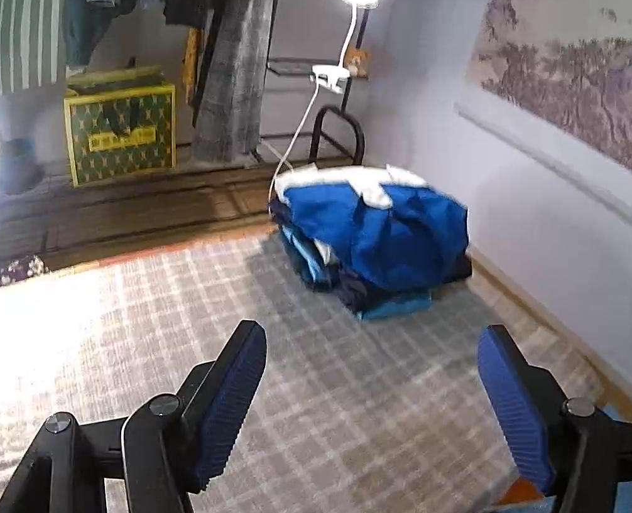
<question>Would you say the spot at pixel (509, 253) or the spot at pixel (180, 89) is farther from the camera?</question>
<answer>the spot at pixel (509, 253)</answer>
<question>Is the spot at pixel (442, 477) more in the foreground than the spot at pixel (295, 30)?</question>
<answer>yes</answer>
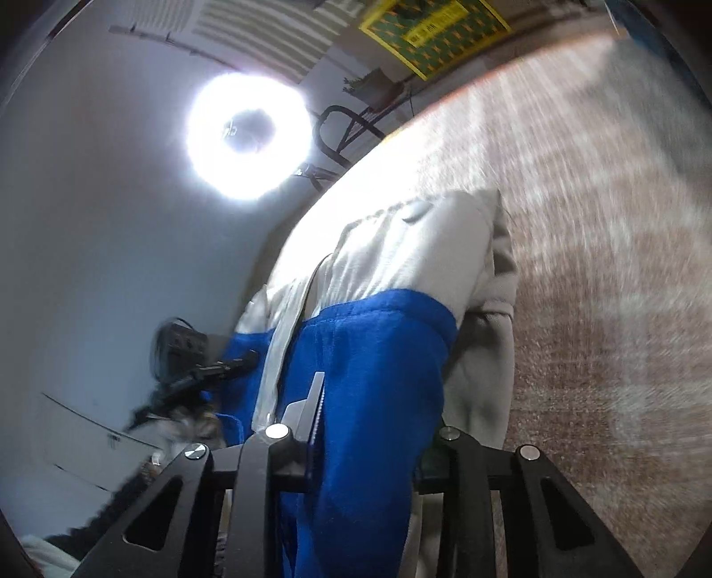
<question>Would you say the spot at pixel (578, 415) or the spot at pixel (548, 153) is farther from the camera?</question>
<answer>the spot at pixel (548, 153)</answer>
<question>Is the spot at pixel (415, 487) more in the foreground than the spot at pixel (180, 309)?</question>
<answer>yes</answer>
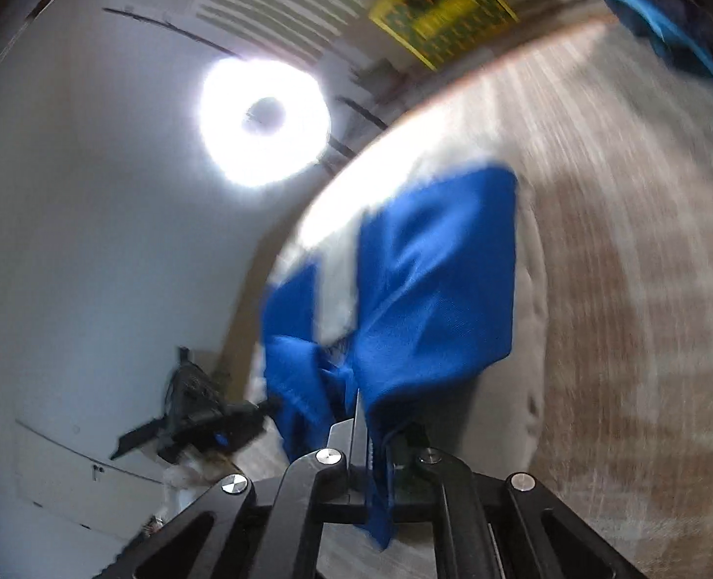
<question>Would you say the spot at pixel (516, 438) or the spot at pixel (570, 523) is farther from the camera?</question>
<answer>the spot at pixel (516, 438)</answer>
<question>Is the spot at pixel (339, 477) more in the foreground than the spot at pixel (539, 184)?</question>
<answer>yes</answer>
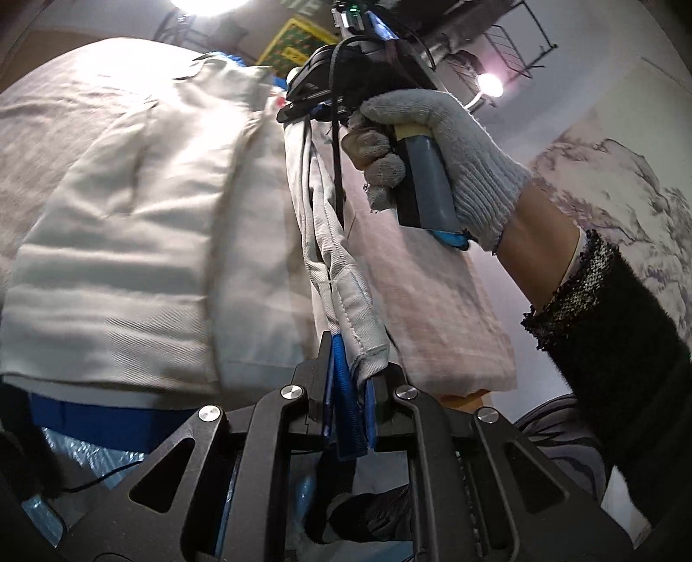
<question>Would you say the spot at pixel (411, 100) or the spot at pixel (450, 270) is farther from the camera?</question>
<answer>the spot at pixel (450, 270)</answer>
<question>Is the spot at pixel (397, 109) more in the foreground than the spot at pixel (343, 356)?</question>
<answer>no</answer>
